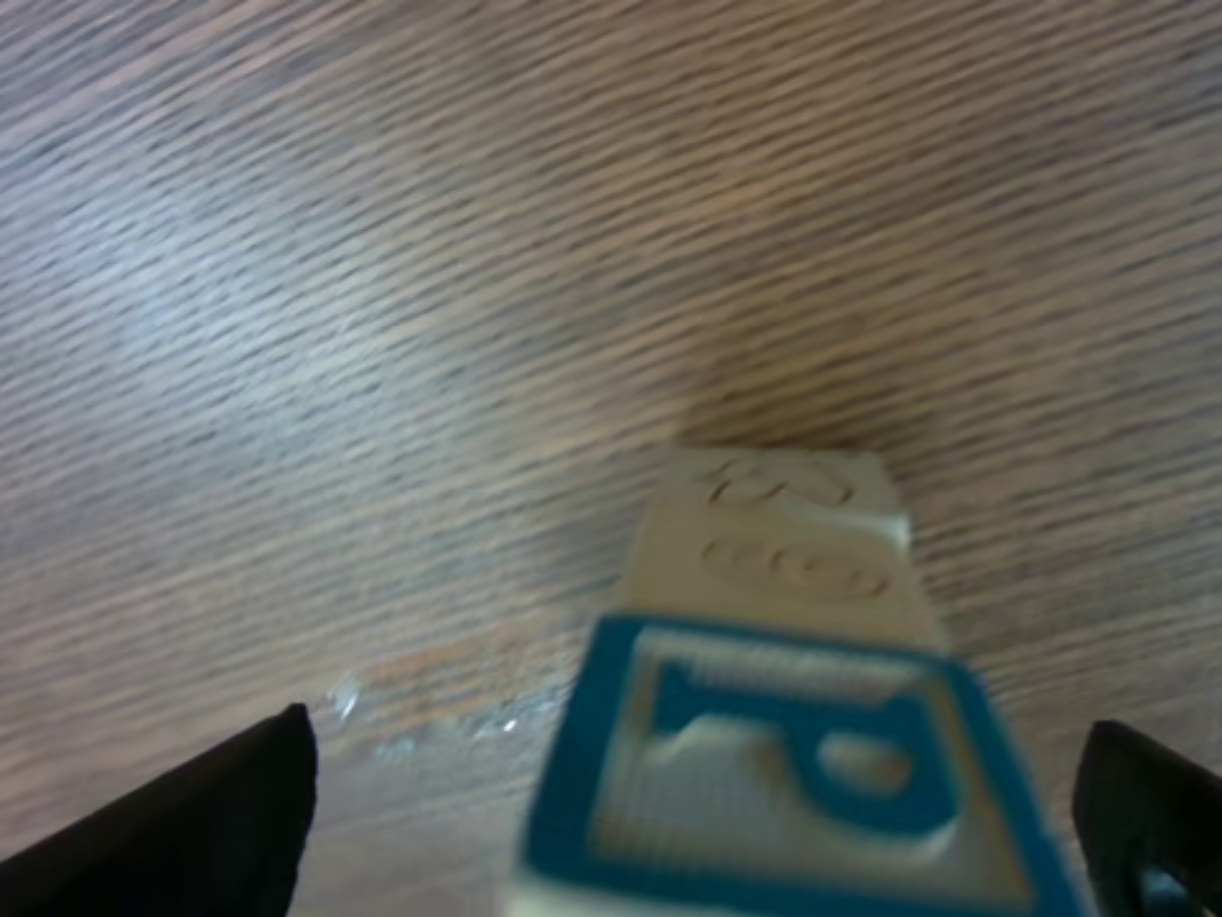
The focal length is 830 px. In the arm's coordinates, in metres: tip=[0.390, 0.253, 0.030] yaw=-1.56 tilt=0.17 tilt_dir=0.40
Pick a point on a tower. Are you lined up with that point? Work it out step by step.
Tower: at (770, 676)
Where the gripper would land: (711, 608)
Offset right in the picture ≈ 0.007 m
Offset up in the picture ≈ 0.027 m, ignoring height (the point only appears below the landing spot because of the viewpoint)
Picture right, in the arm's axes = (cos(yaw), sin(yaw)) = (cos(-1.56), sin(-1.56)) = (0.011, -1.000)
Picture up, in the arm's axes = (-sin(yaw), cos(yaw)) = (1.000, 0.011)
Move = offset right × picture right + offset up × picture up = 0.007 × (0.011, -1.000) + 0.027 × (1.000, 0.011) = (0.027, -0.007) m
Goal = tip + move = (0.390, 0.253) + (0.027, -0.007) = (0.417, 0.246) m
Length of the move = √(0.027² + (-0.007)²) = 0.028 m
Lined up (within 0.02 m)? 0.028 ≥ 0.02, so no
